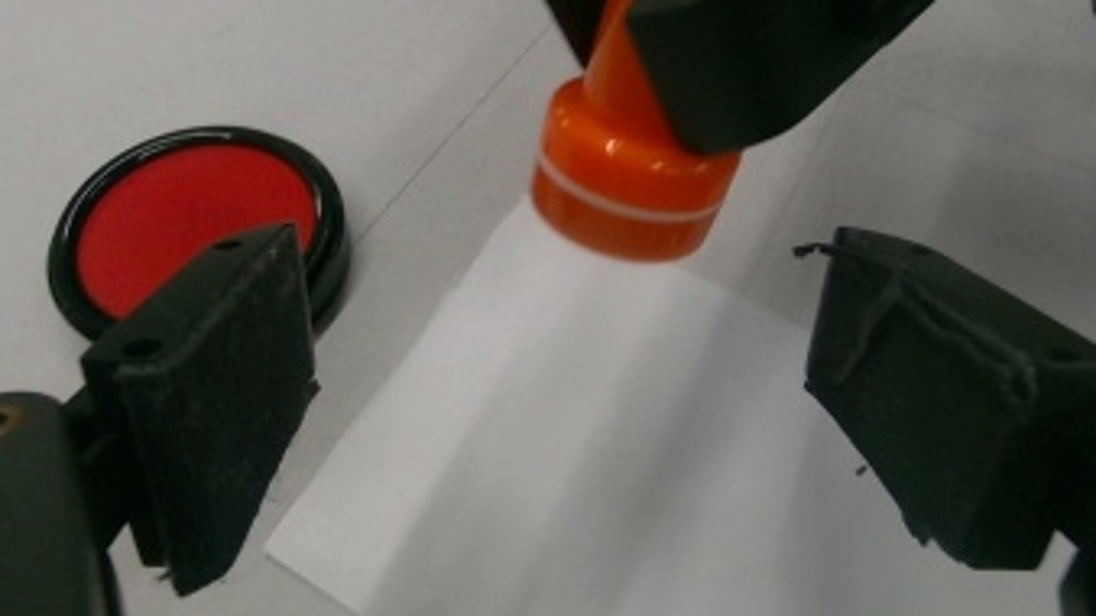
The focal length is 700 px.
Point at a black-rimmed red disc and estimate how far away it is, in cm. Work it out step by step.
Position in the image: (215, 179)
Endpoints: (57, 237), (341, 220)
Size in the image = sqrt((341 - 57)^2 + (237 - 220)^2) = 285 px
True size ≈ 6.7 cm
Depth = focal length * true size / size in the image = 700 * 6.7 / 285 = 16.5 cm
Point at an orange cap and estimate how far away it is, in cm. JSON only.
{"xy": [627, 192], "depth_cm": 8.4}
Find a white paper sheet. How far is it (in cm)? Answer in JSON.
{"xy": [588, 513], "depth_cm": 14.6}
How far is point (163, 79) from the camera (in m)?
0.21
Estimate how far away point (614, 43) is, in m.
0.08
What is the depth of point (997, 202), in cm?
19.2
